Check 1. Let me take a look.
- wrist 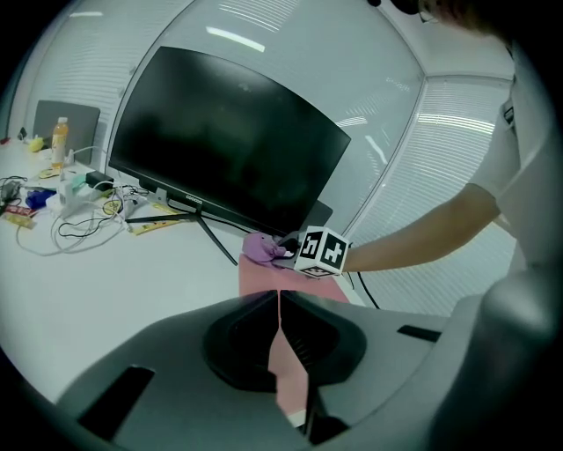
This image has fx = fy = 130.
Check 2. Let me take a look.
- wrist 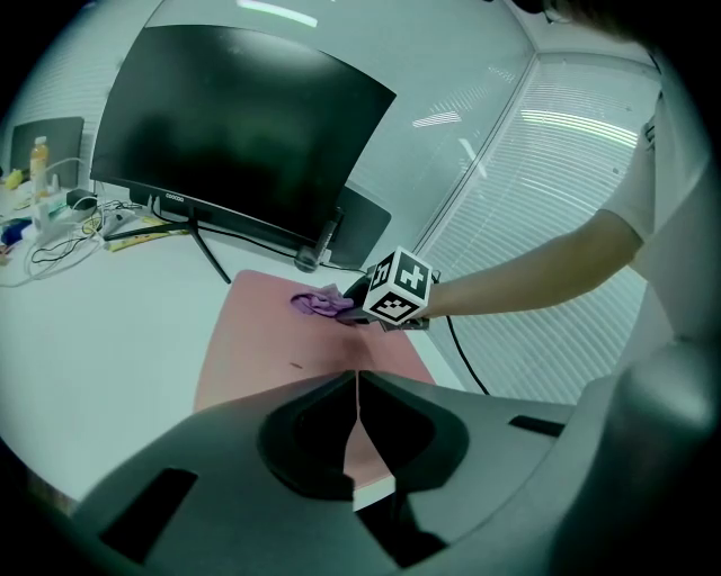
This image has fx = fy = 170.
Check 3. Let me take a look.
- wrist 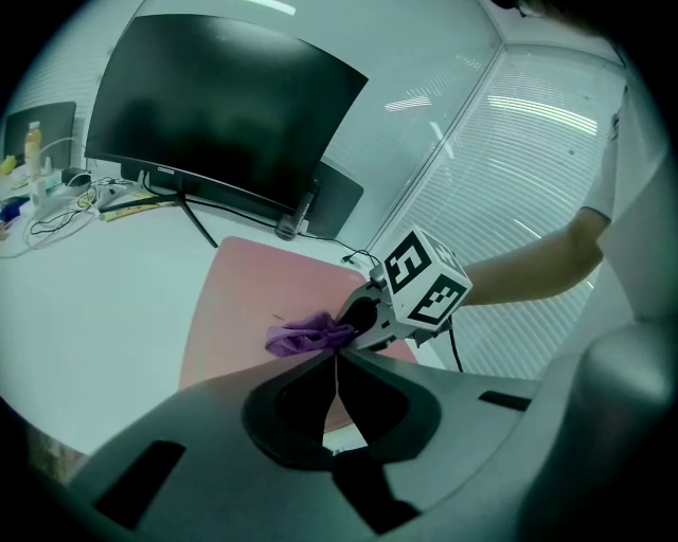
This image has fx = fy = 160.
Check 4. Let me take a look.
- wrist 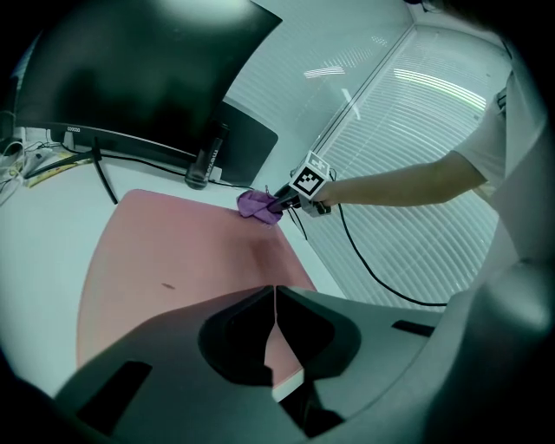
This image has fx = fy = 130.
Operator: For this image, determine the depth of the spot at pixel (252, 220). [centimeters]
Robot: 40.1 centimetres
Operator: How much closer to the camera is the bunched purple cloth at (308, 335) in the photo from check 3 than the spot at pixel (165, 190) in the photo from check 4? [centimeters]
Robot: 7.5 centimetres
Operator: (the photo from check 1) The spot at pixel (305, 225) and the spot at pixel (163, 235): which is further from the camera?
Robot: the spot at pixel (305, 225)
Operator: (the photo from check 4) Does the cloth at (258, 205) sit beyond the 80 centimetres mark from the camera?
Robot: no
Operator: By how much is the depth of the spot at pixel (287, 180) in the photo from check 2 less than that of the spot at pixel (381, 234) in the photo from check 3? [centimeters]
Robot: 47.8 centimetres
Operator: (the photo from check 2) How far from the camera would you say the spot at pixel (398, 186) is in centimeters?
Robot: 53.1 centimetres
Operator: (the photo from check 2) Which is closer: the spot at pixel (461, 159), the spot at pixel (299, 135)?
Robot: the spot at pixel (299, 135)
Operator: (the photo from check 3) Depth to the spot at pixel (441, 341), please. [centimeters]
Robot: 44.9 centimetres
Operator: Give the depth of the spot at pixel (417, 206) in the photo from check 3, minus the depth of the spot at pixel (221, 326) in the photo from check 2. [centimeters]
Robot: 42.8 centimetres
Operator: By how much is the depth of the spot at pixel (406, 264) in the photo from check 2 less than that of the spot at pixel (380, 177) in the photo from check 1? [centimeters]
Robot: 43.2 centimetres
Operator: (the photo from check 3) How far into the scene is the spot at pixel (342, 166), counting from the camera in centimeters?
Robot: 51.3 centimetres
